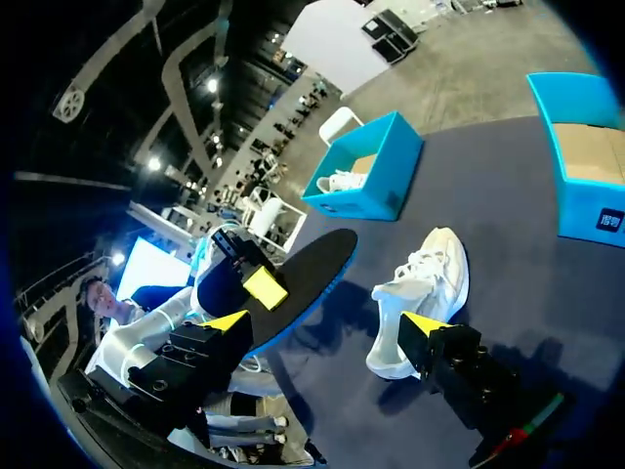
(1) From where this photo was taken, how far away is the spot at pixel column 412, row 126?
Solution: 1.984 m
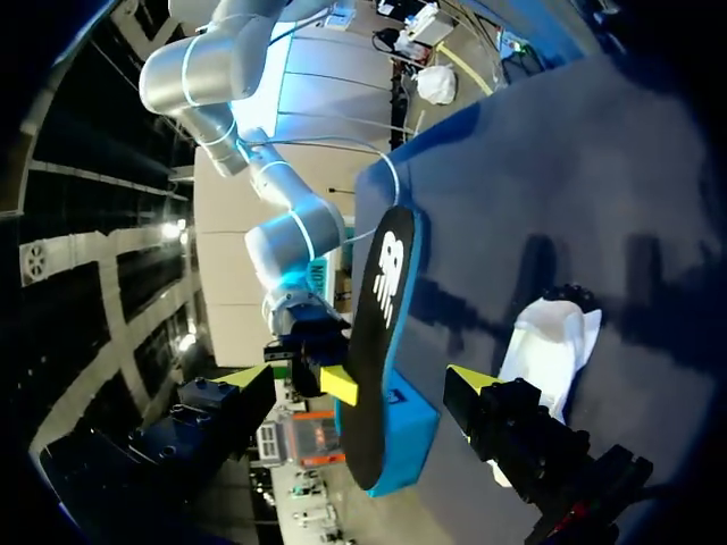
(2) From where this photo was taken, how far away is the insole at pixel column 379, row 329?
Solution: 0.156 m
